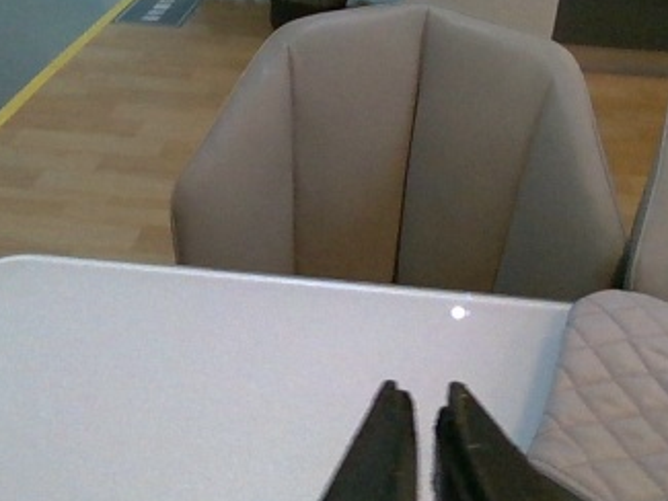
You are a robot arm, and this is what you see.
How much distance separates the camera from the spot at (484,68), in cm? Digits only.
82.1
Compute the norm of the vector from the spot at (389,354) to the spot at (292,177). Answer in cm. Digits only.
26.5
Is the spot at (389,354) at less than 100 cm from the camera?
Yes.
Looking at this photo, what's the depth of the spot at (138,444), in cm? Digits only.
57.9
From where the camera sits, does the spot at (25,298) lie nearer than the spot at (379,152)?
Yes.
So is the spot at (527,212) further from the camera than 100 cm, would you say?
No.
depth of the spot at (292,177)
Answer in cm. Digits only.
85.8
